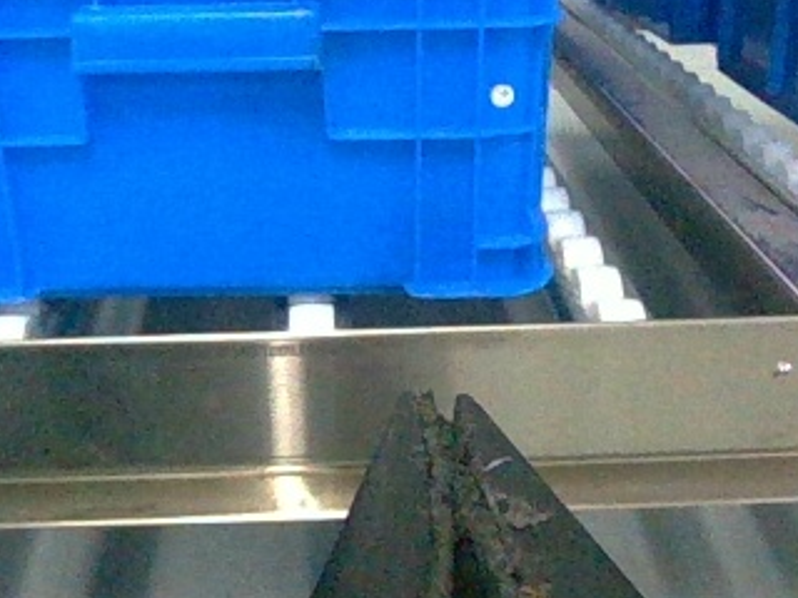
What is the distance between the camera and the large blue crate @ (190, 85)? Reply in plain English.
Answer: That's 43.7 cm.
Based on this wrist cam shot, is the large blue crate @ (190, 85) left of where the TCP is now?
Answer: Yes
